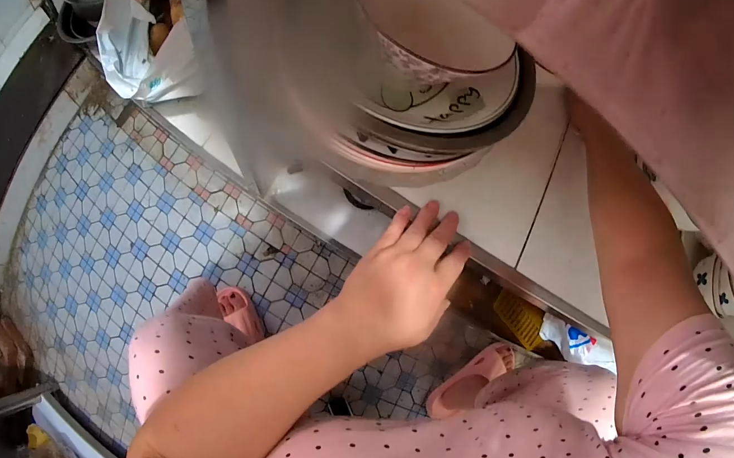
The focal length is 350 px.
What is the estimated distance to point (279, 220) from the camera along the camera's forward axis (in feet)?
2.482

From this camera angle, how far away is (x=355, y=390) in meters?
0.715

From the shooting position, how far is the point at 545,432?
0.686 feet

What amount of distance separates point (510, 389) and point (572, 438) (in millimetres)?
307

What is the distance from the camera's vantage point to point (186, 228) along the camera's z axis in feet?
2.319

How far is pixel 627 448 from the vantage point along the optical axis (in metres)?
0.133

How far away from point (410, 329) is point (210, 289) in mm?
345

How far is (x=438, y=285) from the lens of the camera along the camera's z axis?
11.42 inches

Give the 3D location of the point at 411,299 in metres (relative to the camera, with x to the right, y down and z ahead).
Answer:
(0.035, 0.057, 0.274)

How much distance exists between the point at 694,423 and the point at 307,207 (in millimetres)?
636

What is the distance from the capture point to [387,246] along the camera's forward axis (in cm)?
30.9

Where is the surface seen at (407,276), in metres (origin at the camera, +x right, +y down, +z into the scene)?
(0.033, 0.039, 0.281)

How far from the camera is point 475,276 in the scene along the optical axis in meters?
0.518

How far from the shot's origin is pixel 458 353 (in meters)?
0.784

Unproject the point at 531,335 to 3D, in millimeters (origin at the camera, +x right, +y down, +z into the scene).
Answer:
(285, 198, 551)
